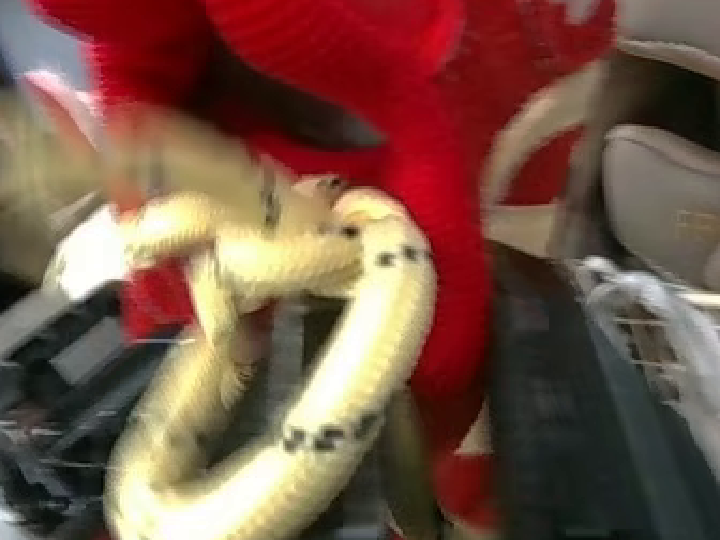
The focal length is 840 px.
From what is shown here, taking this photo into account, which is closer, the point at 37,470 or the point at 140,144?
the point at 140,144

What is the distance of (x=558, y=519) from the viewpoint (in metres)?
0.063

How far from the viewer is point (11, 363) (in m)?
0.183

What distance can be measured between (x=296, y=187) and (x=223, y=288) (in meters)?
0.011

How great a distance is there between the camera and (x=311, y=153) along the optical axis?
7.7cm

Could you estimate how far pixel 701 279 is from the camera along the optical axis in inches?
7.89

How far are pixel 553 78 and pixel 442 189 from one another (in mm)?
25

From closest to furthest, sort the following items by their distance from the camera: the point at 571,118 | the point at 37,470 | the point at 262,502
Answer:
the point at 262,502 < the point at 571,118 < the point at 37,470

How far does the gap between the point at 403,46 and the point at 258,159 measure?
0.059 feet

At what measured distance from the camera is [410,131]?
0.071 metres

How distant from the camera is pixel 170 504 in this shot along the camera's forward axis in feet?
0.209

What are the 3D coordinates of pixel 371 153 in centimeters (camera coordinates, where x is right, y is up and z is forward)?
(0.1, 1.0, 7.5)

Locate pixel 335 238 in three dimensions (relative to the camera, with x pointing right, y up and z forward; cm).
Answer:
(-0.2, 0.3, 7.2)

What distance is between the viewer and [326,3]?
61 mm

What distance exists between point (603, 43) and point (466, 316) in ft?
0.126

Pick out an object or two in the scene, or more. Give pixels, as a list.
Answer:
- yellow lace [356,376]

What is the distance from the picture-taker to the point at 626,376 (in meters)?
0.073

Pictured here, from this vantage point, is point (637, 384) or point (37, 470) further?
point (37, 470)
